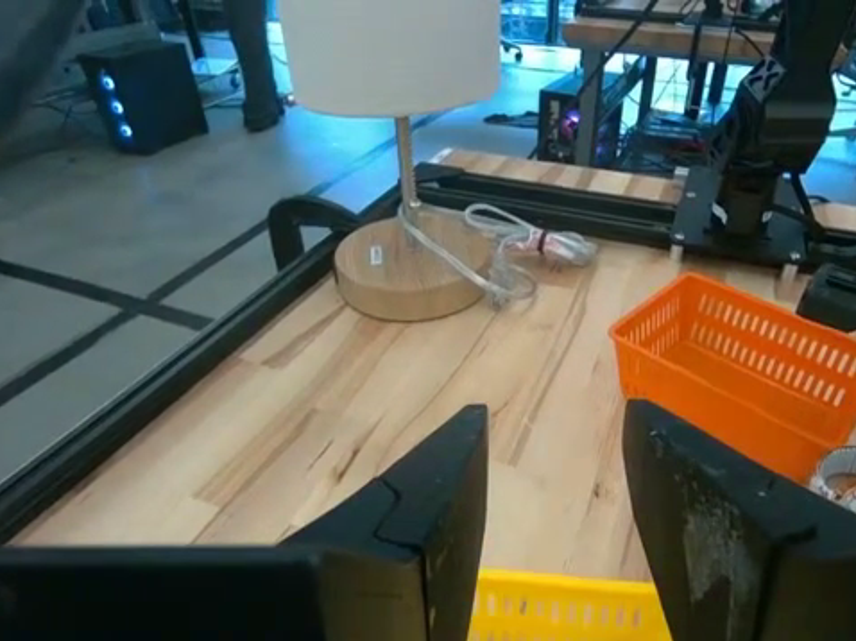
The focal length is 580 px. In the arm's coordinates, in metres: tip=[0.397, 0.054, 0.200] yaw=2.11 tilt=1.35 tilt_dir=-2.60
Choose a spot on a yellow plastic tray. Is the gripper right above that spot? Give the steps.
Yellow plastic tray: pixel (557, 607)
Spot straight below the gripper: below the picture
Offset right in the picture ≈ 0.012 m
Offset up in the picture ≈ 0.064 m
Picture right, in the arm's axes = (cos(yaw), sin(yaw)) = (cos(2.11), sin(2.11)) = (-0.513, 0.858)
Picture up, in the arm's axes = (-sin(yaw), cos(yaw)) = (-0.858, -0.513)
Move = offset right × picture right + offset up × picture up = 0.012 × (-0.513, 0.858) + 0.064 × (-0.858, -0.513) = (-0.061, -0.023) m
Target = tip + move = (0.397, 0.054) + (-0.061, -0.023) = (0.336, 0.031) m
Length of the move = √((-0.061)² + (-0.023)²) = 0.065 m
Lined up (within 0.02 m)? 0.065 ≥ 0.02, so no
